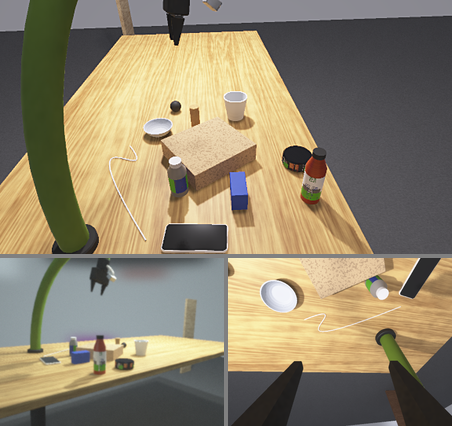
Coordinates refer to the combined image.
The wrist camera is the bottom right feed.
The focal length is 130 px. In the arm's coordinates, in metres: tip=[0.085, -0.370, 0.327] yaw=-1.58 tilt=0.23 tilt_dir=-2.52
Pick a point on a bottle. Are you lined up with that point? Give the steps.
Bottle: pixel (377, 287)
Going straight down, the gripper lands at: (330, 271)
Error right in the image ≈ 0.120 m
Error up in the image ≈ -0.035 m
Image right, in the arm's axes = (cos(yaw), sin(yaw)) = (cos(-1.58), sin(-1.58)) = (-0.009, -1.000)
Image up, in the arm's axes = (-sin(yaw), cos(yaw)) = (1.000, -0.009)
Move = error right × image right + error up × image up = 0.120 × (-0.009, -1.000) + (-0.035) × (1.000, -0.009) = (-0.036, -0.120) m
Target = tip + move = (0.085, -0.370) + (-0.036, -0.120) = (0.049, -0.490) m
Distance to move = √((-0.036)² + (-0.120)²) = 0.125 m
Lined up (within 0.02 m)? 0.125 ≥ 0.02, so no
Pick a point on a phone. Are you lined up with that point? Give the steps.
Phone: pixel (418, 276)
Going straight down, the gripper lands at: (330, 271)
Error right in the image ≈ 0.283 m
Error up in the image ≈ -0.036 m
Image right, in the arm's axes = (cos(yaw), sin(yaw)) = (cos(-1.58), sin(-1.58)) = (-0.009, -1.000)
Image up, in the arm's axes = (-sin(yaw), cos(yaw)) = (1.000, -0.009)
Move = error right × image right + error up × image up = 0.283 × (-0.009, -1.000) + (-0.036) × (1.000, -0.009) = (-0.039, -0.283) m
Target = tip + move = (0.085, -0.370) + (-0.039, -0.283) = (0.046, -0.653) m
Distance to move = √((-0.039)² + (-0.283)²) = 0.286 m
Lined up (within 0.02 m)? 0.286 ≥ 0.02, so no
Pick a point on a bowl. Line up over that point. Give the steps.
Bowl: pixel (278, 296)
Going straight down, the gripper lands at: (330, 271)
Error right in the image ≈ -0.161 m
Error up in the image ≈ -0.075 m
Image right, in the arm's axes = (cos(yaw), sin(yaw)) = (cos(-1.58), sin(-1.58)) = (-0.009, -1.000)
Image up, in the arm's axes = (-sin(yaw), cos(yaw)) = (1.000, -0.009)
Move = error right × image right + error up × image up = -0.161 × (-0.009, -1.000) + (-0.075) × (1.000, -0.009) = (-0.074, 0.162) m
Target = tip + move = (0.085, -0.370) + (-0.074, 0.162) = (0.011, -0.208) m
Distance to move = √((-0.074)² + 0.162²) = 0.178 m
Lined up already (within 0.02 m)? 0.178 ≥ 0.02, so no
